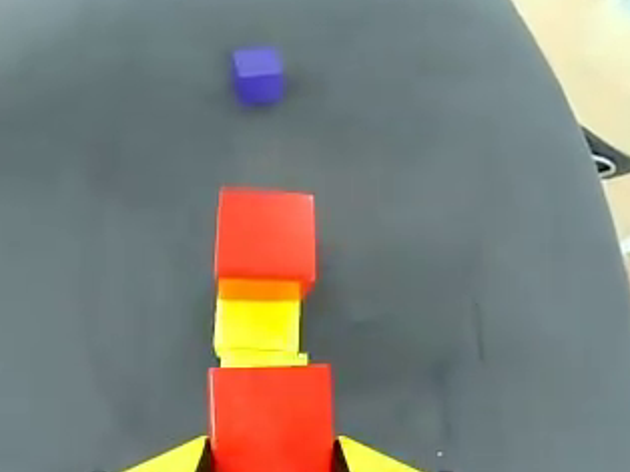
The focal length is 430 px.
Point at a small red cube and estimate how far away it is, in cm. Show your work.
Position in the image: (269, 424)
Opposite edges: (209, 429), (331, 425)
Apparent size = √((331 − 209)² + (429 − 425)²) = 122 px
Real size ≈ 3.2 cm
Depth = focal length × real size ÷ apparent size = 430 × 3.2 ÷ 122 = 11.3 cm
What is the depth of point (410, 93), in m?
0.31
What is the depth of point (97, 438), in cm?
20.9
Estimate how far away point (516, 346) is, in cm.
25.6
